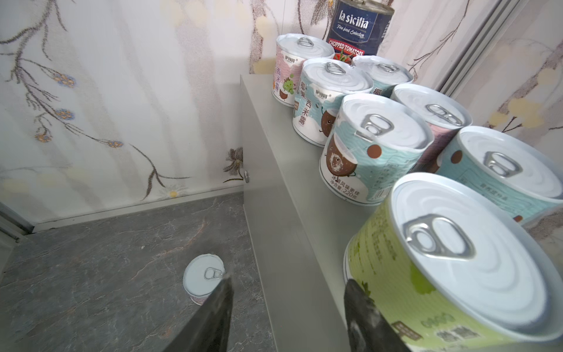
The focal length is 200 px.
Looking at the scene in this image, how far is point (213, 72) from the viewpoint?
0.398 meters

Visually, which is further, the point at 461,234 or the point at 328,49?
the point at 328,49

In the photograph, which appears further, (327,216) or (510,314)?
(327,216)

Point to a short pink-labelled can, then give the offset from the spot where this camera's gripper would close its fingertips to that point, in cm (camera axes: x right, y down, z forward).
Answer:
(202, 279), offset (-16.2, 13.7, 28.0)

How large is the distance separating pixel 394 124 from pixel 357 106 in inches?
1.26

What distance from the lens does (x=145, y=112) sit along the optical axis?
399mm

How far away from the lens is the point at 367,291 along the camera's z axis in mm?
109

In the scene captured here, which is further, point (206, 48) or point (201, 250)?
point (201, 250)

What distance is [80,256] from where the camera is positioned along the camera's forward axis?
0.419 meters

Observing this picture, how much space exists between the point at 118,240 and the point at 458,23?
1005 millimetres

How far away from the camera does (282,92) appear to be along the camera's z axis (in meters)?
0.256

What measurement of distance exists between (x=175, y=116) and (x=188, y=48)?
0.135 meters

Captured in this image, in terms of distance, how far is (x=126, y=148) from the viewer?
1.416ft

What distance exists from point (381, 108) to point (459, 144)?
0.064 m

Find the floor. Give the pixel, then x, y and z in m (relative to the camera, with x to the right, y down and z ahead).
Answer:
[91, 274], at (-0.403, 0.193, 0.400)

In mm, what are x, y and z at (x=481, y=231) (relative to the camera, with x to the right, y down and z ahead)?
(98, 27, 99)

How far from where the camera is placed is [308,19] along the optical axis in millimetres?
400

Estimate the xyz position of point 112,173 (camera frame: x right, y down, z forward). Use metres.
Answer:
(-0.409, -0.001, 0.456)

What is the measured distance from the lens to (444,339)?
0.086m
